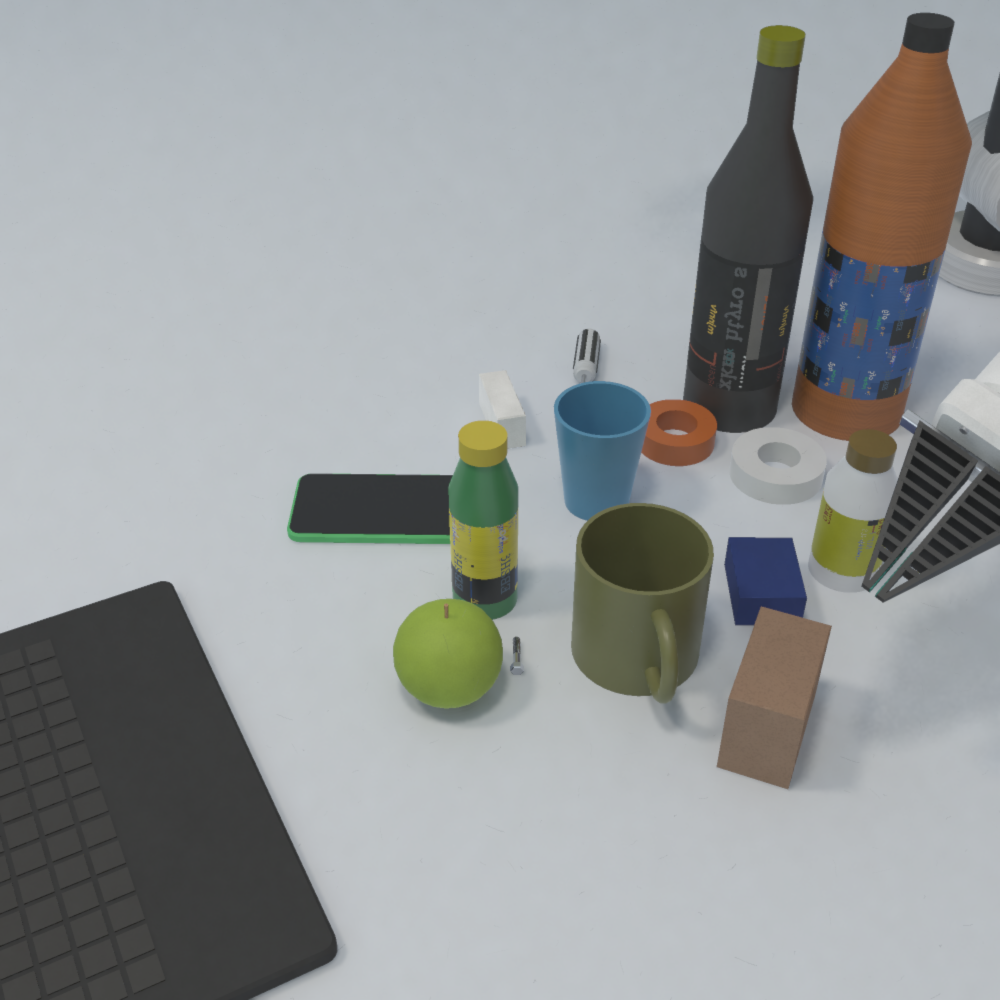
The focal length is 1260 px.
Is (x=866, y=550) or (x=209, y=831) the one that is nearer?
(x=209, y=831)

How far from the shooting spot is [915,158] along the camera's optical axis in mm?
835

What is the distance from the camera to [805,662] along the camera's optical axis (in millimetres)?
722

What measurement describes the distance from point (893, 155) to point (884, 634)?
0.318 meters

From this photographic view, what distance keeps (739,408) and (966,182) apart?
35.1 centimetres

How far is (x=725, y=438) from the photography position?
3.242 ft

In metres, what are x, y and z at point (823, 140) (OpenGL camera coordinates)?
(0.363, 0.403, -1.409)

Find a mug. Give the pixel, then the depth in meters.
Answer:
[634, 619], 0.742 meters

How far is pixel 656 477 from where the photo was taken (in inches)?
37.45

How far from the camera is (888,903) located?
2.210 feet

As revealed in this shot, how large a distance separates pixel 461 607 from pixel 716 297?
0.328 m

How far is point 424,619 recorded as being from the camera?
0.752m

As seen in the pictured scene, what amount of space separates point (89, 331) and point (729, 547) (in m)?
0.604

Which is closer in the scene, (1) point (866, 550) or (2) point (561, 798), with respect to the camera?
(2) point (561, 798)

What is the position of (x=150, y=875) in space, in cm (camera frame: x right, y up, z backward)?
(-18.7, -20.1, -67.4)

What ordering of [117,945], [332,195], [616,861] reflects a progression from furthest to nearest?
1. [332,195]
2. [616,861]
3. [117,945]

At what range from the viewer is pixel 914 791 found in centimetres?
73.0

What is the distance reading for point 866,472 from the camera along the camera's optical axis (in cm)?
80.1
